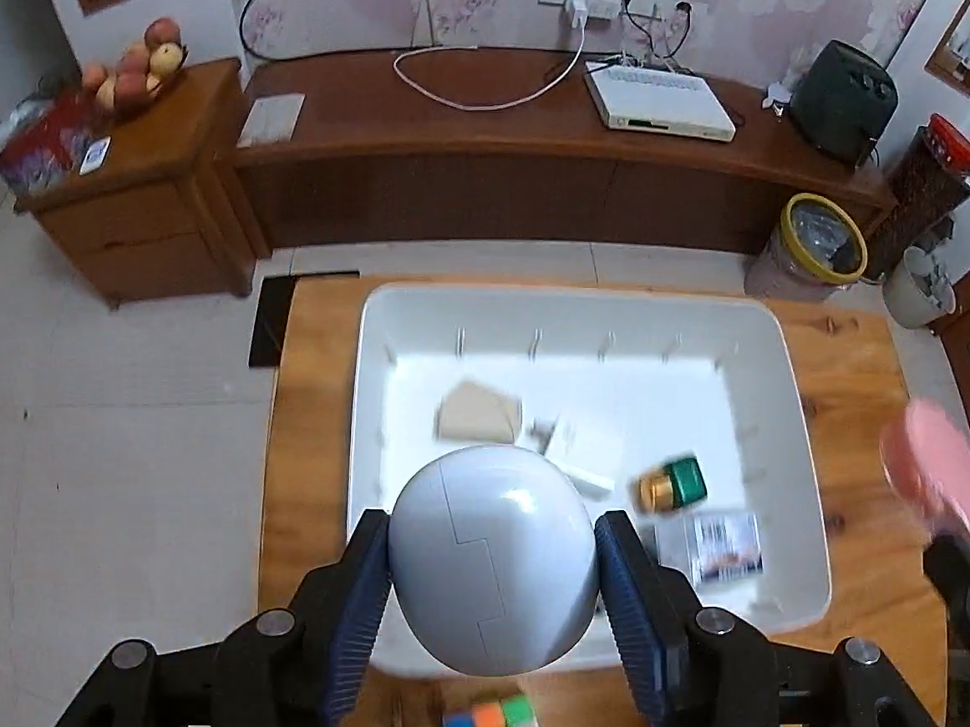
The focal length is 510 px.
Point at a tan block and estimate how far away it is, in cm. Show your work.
Position in the image: (478, 413)
Edge pixels: (436, 410), (520, 413)
Size in the image = sqrt((520 - 436)^2 + (413 - 410)^2) = 84 px
Real size: about 6.1 cm
Distance = focal length * real size / size in the image = 510 * 6.1 / 84 = 37.0 cm
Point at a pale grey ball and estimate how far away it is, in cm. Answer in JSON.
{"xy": [492, 559], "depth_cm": 10.0}
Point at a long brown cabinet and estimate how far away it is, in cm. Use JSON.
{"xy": [574, 169], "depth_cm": 102.9}
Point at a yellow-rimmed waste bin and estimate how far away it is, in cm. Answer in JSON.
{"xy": [820, 244], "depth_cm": 104.8}
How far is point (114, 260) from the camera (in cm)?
95.1
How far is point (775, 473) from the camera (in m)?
0.348
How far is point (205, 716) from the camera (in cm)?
6.2
